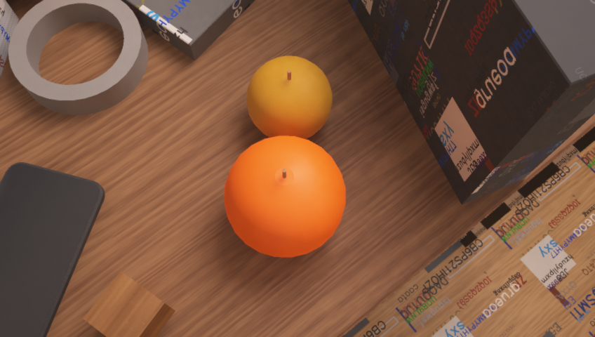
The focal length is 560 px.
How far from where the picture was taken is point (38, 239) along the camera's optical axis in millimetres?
401

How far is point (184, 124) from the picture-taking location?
445 millimetres

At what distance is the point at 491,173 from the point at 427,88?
7.9cm

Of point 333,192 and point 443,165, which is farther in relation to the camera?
point 443,165

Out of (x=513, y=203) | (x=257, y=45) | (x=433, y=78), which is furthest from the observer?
(x=513, y=203)

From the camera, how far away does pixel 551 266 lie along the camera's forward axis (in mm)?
1195

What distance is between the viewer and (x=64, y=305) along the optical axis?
0.393 m

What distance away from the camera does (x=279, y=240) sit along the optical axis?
13.87 inches

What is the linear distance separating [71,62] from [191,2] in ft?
0.366

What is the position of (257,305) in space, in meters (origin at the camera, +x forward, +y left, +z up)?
(0.394, 0.028, -0.095)

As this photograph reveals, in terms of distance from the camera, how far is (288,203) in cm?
34.4

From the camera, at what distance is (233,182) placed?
14.23 inches

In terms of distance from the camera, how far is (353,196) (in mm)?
424

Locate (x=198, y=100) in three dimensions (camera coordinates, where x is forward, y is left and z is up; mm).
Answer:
(453, 80, 54)

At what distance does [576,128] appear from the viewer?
347mm

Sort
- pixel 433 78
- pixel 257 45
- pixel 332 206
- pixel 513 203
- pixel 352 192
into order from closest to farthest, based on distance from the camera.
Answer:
1. pixel 332 206
2. pixel 433 78
3. pixel 352 192
4. pixel 257 45
5. pixel 513 203

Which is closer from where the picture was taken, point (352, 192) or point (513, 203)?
point (352, 192)

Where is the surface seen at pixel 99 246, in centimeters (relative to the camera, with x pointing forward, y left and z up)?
(40.8, 14.4, -5.7)

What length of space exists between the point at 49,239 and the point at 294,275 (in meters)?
0.176

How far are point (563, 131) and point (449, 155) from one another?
87 mm

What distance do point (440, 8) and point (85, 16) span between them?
0.297 metres

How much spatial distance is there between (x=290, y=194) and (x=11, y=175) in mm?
221

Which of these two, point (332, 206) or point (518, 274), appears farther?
point (518, 274)
